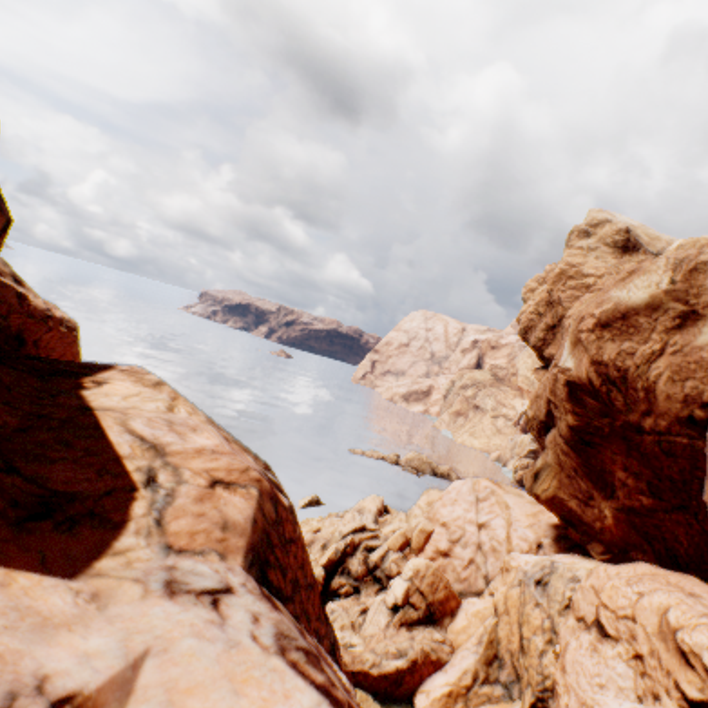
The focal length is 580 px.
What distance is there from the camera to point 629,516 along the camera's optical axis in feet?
87.3

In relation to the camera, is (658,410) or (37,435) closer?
(37,435)

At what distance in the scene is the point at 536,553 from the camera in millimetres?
34840

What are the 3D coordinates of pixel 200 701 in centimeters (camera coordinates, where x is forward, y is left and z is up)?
(839, 209, -480)

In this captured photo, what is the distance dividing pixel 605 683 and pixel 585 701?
3.40ft

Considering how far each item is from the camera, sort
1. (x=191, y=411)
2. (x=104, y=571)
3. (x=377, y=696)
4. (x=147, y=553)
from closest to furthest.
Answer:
(x=104, y=571) → (x=147, y=553) → (x=191, y=411) → (x=377, y=696)

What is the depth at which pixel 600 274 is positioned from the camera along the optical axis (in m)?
64.2

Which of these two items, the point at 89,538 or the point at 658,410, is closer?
the point at 89,538

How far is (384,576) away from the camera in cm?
4016

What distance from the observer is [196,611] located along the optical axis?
9.83 m

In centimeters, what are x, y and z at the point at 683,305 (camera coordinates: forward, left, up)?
(2260, -1338, 198)

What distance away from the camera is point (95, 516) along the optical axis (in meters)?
10.8

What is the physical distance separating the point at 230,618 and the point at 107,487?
3.56m

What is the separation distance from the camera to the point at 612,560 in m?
28.3

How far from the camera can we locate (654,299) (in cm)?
2350

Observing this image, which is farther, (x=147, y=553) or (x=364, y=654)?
(x=364, y=654)

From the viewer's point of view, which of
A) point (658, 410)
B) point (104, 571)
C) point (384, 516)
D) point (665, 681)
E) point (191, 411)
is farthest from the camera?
point (384, 516)

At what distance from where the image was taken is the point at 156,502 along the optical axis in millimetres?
11702

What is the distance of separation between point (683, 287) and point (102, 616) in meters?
22.7

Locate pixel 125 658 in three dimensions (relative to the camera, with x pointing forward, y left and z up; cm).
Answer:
(843, 312, -420)

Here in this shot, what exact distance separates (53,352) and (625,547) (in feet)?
89.0

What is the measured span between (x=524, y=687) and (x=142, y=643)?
25668 mm

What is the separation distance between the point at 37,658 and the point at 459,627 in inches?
1202
